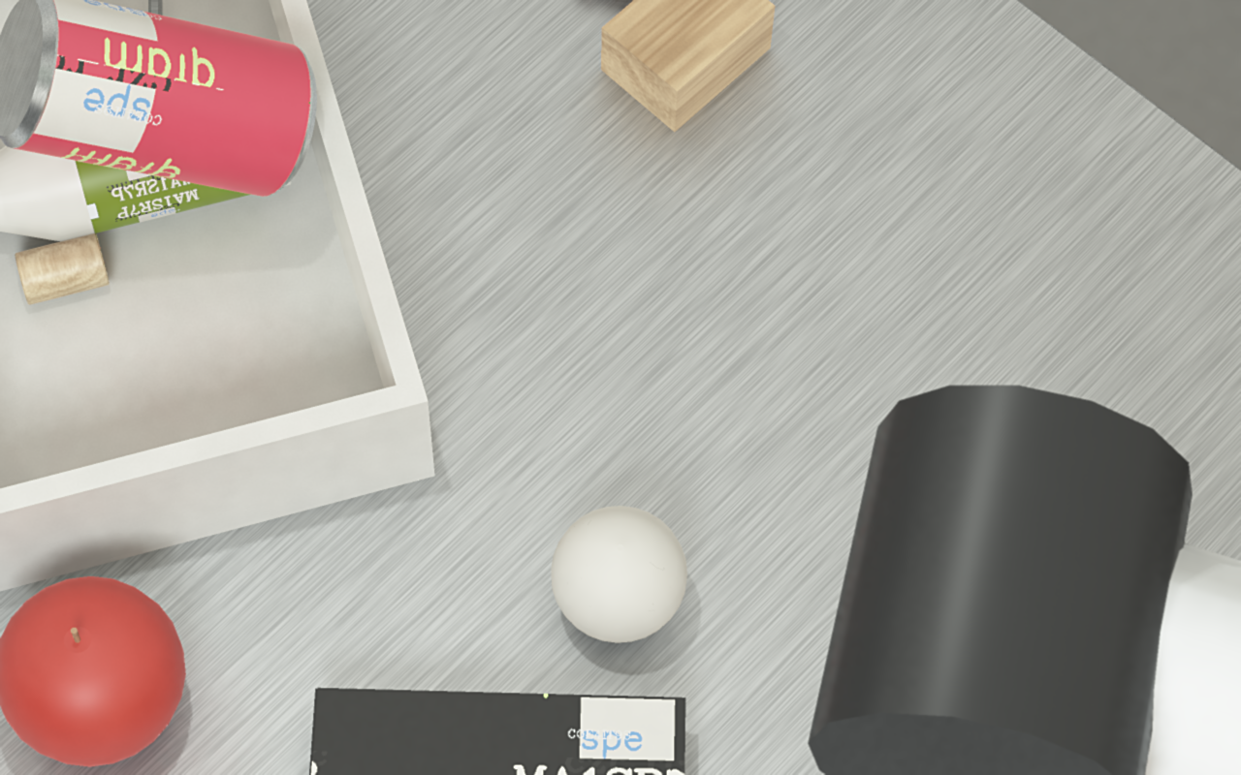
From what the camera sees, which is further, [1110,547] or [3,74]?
[3,74]

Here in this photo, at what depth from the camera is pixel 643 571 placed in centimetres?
124.8

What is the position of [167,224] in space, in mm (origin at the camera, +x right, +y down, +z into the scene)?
(-203, -73, 1372)

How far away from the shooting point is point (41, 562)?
1284 millimetres

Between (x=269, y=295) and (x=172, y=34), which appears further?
(x=269, y=295)

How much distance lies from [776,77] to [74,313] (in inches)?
13.28

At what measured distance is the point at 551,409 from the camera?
4.392ft

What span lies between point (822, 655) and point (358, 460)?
0.212 metres

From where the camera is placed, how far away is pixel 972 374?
1.349 meters

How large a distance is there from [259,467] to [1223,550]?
0.412 metres

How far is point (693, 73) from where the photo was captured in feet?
4.503

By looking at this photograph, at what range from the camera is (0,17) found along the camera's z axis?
4.652 ft

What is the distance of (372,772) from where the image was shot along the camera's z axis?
1235 millimetres

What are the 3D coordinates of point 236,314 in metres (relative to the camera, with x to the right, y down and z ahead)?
(-0.170, -0.032, 1.353)

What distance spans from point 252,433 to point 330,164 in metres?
0.129

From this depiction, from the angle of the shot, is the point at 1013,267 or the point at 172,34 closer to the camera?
the point at 172,34

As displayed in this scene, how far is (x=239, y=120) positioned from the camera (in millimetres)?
1264
